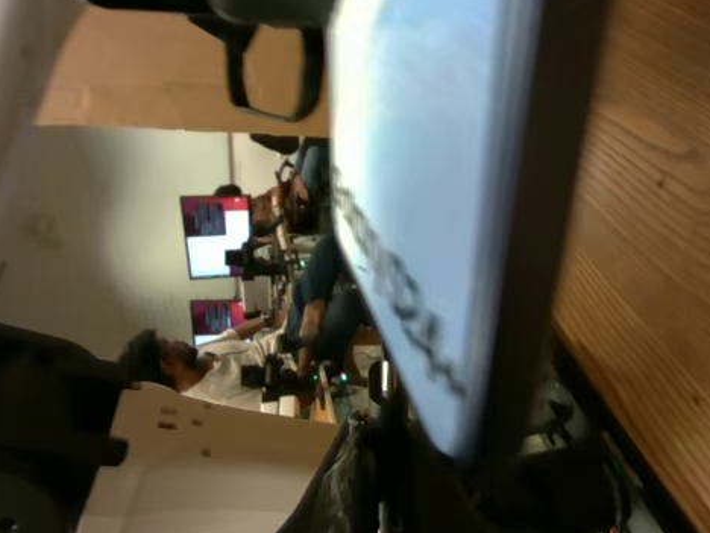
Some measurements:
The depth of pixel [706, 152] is twenty-nine centimetres.
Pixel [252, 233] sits three hundred forty-one centimetres from the camera.
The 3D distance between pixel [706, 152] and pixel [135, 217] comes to three hundred ninety-four centimetres.
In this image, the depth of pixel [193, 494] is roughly twenty-three centimetres.
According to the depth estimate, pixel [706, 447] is thirty centimetres from the camera.
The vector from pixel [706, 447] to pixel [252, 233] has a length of three hundred twenty-six centimetres.
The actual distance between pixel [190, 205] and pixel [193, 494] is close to three hundred thirty-five centimetres.
